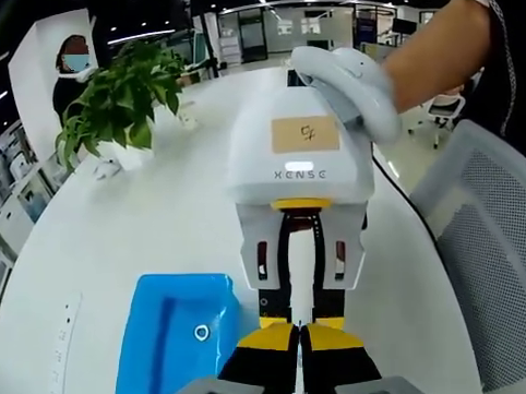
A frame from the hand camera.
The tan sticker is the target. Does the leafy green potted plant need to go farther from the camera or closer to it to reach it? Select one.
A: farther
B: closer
B
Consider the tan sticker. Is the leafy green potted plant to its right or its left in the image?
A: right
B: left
B
